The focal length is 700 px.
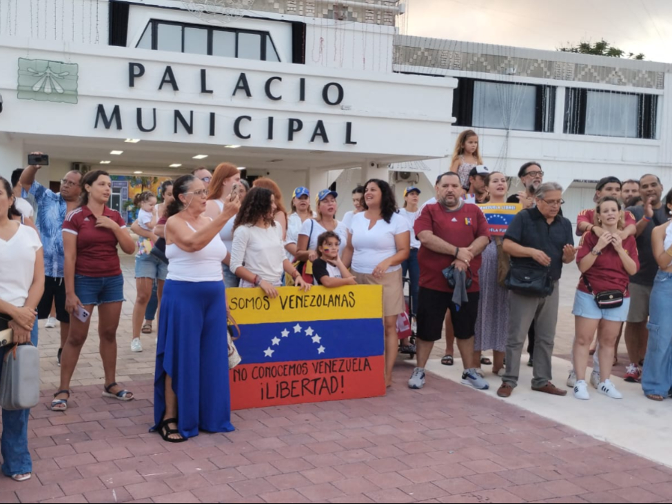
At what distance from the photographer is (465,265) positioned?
6494 millimetres

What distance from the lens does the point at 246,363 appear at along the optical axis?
591 centimetres

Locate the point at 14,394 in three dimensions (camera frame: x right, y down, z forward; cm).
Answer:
(-185, 82, 391)

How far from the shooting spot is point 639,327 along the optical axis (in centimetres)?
777

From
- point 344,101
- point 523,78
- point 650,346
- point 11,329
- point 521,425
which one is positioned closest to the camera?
point 11,329

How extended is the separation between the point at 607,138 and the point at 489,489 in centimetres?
2293

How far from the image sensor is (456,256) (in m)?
6.49

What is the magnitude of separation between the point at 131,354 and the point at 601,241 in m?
5.05

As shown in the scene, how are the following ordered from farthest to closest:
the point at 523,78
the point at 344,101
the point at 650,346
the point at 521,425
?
the point at 523,78, the point at 344,101, the point at 650,346, the point at 521,425

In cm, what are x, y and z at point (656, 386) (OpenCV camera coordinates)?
(302, 127, 674)

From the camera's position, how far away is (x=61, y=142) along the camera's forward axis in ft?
48.5

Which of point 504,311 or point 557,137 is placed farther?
point 557,137

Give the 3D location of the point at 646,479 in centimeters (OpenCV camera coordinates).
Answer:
(200, 147, 461)

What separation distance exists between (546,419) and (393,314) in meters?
1.66

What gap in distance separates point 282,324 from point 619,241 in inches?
125

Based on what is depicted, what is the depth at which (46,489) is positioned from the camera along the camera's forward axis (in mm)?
3990

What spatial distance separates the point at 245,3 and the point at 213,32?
1.42 m

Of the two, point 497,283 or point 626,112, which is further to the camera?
point 626,112

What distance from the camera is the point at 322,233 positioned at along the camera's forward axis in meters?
6.60

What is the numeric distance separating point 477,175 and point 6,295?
533 centimetres

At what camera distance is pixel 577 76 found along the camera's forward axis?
953 inches

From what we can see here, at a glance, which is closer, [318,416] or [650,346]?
[318,416]

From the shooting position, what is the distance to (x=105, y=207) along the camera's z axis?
19.7ft
